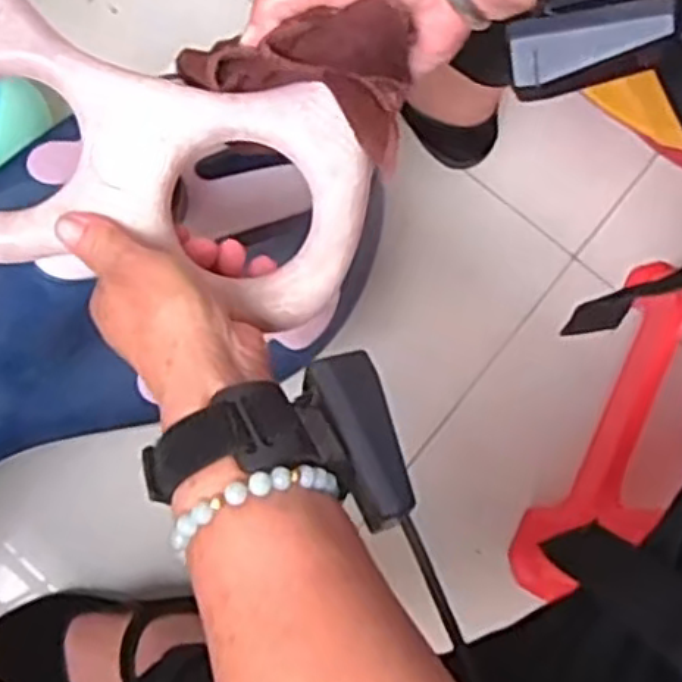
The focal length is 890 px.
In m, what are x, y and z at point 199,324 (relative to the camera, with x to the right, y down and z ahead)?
(-0.056, -0.007, 0.349)

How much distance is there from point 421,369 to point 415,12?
1.509 feet

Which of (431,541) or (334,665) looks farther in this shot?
(431,541)

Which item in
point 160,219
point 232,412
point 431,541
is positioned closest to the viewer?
point 232,412

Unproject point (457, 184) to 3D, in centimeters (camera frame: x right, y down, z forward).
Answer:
(10.8, -14.8, 83.7)

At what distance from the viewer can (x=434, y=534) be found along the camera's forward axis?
0.808 metres

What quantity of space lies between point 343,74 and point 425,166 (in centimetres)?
42.5

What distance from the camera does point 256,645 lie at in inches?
11.63

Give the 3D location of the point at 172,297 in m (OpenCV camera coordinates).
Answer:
(-0.067, -0.017, 0.348)

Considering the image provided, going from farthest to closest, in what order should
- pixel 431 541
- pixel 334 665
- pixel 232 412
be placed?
pixel 431 541, pixel 232 412, pixel 334 665

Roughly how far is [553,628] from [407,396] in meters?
0.439

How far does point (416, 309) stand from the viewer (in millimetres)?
834

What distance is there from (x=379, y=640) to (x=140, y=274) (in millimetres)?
167

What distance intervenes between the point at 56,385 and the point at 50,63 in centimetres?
24.1

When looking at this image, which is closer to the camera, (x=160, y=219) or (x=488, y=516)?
(x=160, y=219)

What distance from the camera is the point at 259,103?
1.382 feet

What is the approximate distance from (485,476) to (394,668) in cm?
54.5

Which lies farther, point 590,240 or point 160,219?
point 590,240

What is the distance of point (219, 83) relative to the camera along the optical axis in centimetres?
41.8

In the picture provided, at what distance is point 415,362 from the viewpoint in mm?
834

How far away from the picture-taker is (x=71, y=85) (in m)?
0.407

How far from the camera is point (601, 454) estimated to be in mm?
729

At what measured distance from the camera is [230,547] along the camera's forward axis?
0.309 metres
